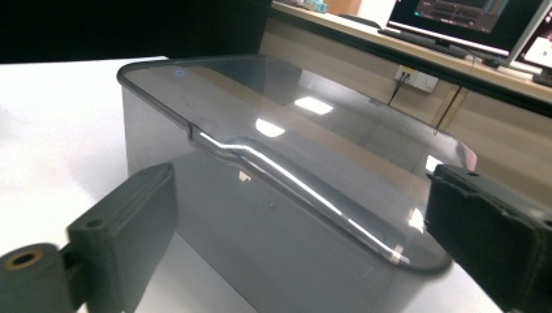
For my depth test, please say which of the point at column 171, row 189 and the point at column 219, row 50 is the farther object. the point at column 219, row 50
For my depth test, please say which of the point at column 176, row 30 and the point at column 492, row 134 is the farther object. the point at column 176, row 30
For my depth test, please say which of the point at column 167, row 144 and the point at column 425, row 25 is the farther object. the point at column 425, row 25
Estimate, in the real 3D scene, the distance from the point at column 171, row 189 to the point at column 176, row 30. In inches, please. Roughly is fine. 61 inches
